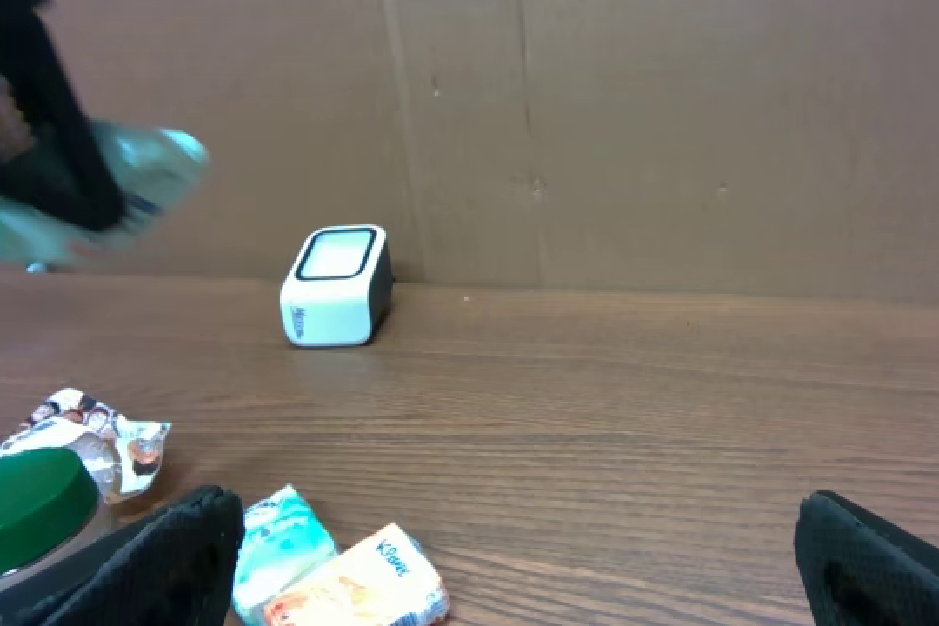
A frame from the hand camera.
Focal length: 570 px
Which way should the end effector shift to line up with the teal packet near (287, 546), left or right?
Going by the photo, left.
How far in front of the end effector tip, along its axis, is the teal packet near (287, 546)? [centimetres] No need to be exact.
Approx. 14 cm.
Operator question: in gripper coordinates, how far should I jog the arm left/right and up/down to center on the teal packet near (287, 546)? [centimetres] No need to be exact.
Move 13 cm left and 16 cm down.
